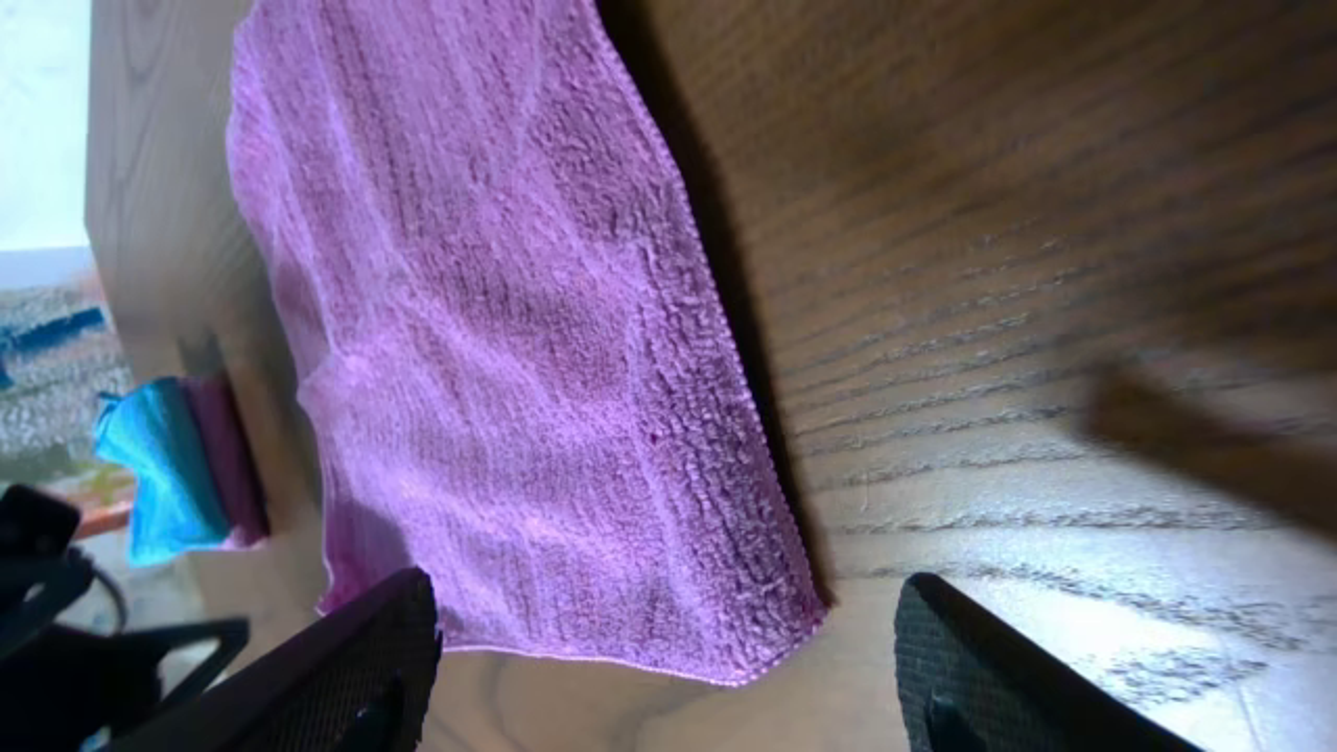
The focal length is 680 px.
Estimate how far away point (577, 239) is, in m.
0.174
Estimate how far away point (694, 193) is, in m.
0.152
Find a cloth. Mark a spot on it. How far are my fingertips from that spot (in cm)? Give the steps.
Where the fingertips would meet: pixel (661, 622), depth ≈ 9.5 cm
Cloth: pixel (147, 437), depth ≈ 47.9 cm
Ahead = object depth - fingertip depth = 47.9 - 9.5 = 38.4 cm
Right of the fingertips ≈ -36.8 cm
Down from the fingertips ≈ 1.1 cm
Distance = √(ahead² + right² + down²) = √(38.4² + (-36.8)² + 1.1²) = 53.2 cm
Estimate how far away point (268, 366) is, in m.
0.418
